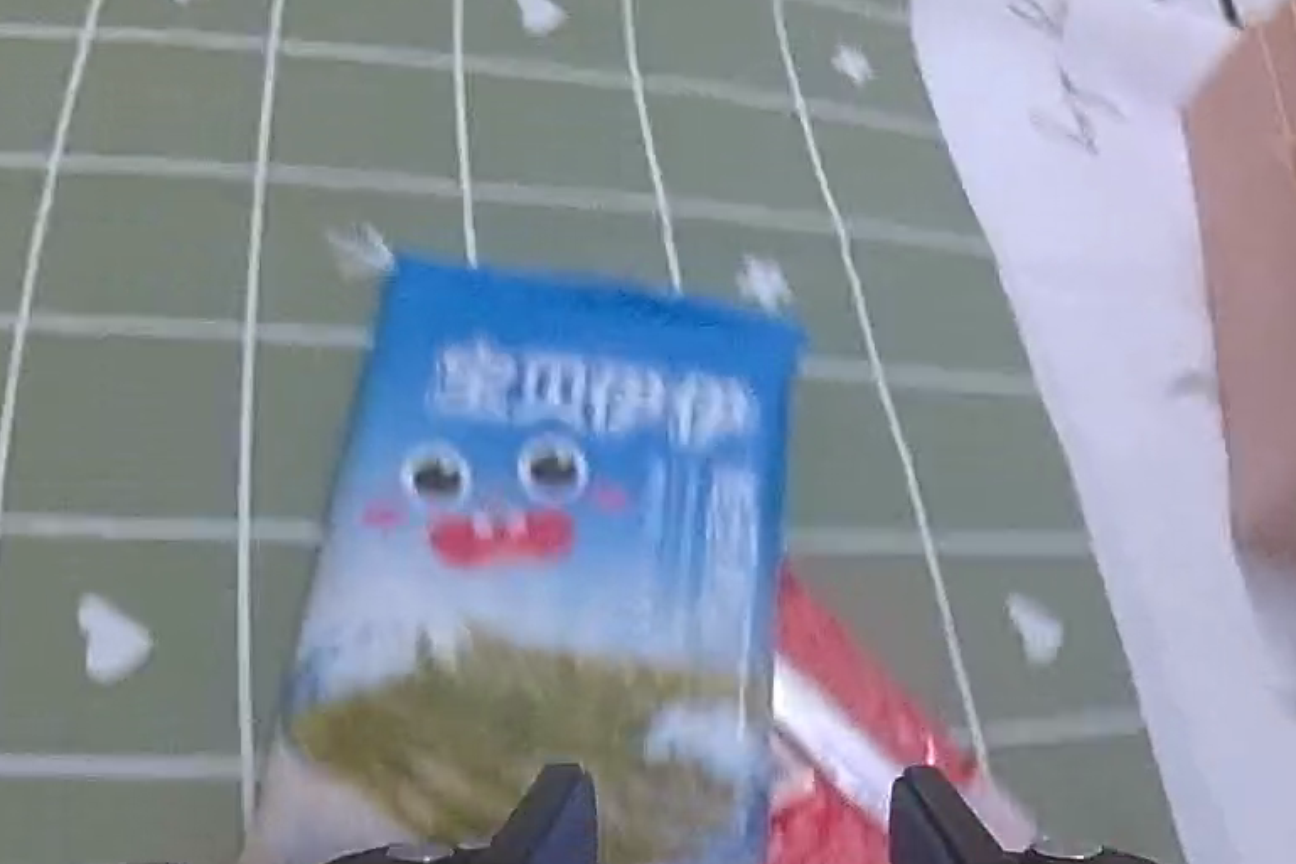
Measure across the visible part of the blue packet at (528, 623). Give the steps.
Real size ≈ 8.0 cm
Opposite edges: (311, 590), (771, 660)
Size in the image = sqrt((771 - 311)^2 + (660 - 590)^2) = 465 px
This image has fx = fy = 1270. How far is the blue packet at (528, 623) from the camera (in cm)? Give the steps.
Depth = focal length * real size / size in the image = 1270 * 8.0 / 465 = 21.8 cm
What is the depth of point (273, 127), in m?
0.267
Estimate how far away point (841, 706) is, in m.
0.233
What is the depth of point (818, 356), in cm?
29.1
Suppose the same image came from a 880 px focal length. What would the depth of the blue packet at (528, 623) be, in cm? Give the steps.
Depth = focal length * real size / size in the image = 880 * 8.0 / 465 = 15.1 cm
